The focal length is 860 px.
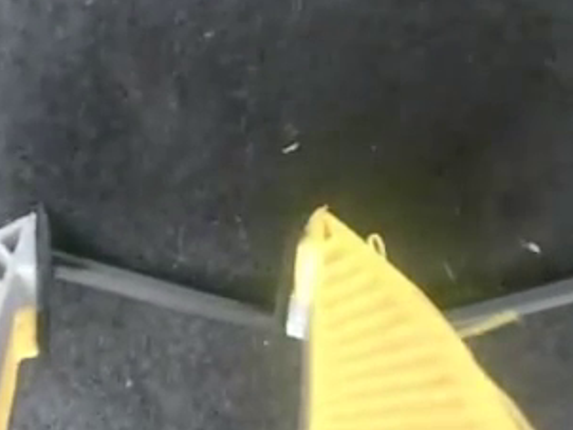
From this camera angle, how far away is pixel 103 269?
12.7 centimetres

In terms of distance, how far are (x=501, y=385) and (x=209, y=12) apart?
0.258 feet

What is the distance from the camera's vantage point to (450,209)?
13.1 cm

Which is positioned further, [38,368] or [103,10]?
[38,368]

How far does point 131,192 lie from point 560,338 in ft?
0.23

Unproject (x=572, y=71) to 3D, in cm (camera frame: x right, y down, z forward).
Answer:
(3.7, -2.0, 12.2)

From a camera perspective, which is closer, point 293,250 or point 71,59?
point 71,59

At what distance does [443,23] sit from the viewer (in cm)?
11.6

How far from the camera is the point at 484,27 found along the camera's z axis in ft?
0.38

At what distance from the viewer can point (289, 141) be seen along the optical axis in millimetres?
121

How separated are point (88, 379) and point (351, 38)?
0.220ft

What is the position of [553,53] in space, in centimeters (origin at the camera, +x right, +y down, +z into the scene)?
(3.5, -2.2, 12.1)

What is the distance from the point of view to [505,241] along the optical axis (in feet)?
0.44

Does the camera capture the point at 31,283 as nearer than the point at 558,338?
Yes

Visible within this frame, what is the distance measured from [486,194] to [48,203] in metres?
0.06

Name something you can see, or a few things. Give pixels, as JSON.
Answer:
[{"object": "thin cable", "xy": [158, 294]}]

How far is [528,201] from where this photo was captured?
13.2 cm

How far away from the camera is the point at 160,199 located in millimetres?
123
